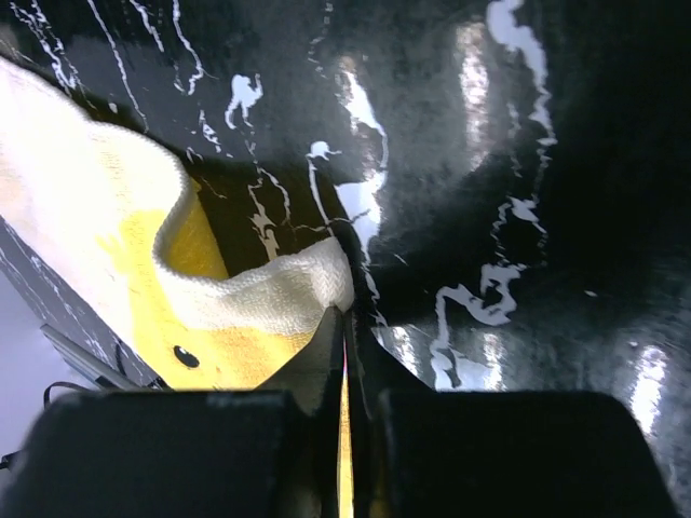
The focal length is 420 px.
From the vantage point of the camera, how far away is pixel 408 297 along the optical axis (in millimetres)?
129

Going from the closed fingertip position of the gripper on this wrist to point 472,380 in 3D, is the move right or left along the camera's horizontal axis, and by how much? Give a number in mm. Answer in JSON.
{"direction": "right", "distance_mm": 40}

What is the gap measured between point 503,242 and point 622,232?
0.024 metres

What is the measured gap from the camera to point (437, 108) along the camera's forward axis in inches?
3.59

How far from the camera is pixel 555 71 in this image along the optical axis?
75 mm

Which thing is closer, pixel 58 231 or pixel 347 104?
pixel 347 104

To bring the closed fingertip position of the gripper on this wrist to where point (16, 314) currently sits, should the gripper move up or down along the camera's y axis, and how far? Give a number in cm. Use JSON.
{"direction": "down", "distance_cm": 6.3}

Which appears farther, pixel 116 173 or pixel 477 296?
pixel 116 173

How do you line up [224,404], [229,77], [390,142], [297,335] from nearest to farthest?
[224,404], [390,142], [229,77], [297,335]

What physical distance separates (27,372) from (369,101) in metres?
0.846

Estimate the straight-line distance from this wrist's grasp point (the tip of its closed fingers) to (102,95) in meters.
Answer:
0.135

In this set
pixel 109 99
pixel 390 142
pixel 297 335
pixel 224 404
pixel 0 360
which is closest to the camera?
pixel 224 404

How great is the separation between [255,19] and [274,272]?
71mm

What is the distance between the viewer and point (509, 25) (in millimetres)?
75

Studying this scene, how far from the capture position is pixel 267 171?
136 millimetres

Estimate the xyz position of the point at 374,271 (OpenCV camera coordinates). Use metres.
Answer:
(0.008, 0.002, 0.132)

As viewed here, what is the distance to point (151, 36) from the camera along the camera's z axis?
13.3cm

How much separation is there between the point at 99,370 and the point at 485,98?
63.1 cm

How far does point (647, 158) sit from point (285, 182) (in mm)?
95

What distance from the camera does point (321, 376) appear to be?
0.087 meters

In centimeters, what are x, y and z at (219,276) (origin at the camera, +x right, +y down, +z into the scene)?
(-5.7, 0.6, 18.4)

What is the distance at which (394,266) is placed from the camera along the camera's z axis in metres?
0.125

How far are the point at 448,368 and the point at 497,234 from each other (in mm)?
55

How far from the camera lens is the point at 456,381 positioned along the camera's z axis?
0.450 feet

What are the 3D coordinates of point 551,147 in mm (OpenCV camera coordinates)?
(39, -23, 82)

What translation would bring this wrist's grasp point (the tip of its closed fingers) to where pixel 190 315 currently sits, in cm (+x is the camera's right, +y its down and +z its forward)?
(-5.5, -0.1, 0.2)

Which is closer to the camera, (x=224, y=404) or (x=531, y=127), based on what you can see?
(x=224, y=404)
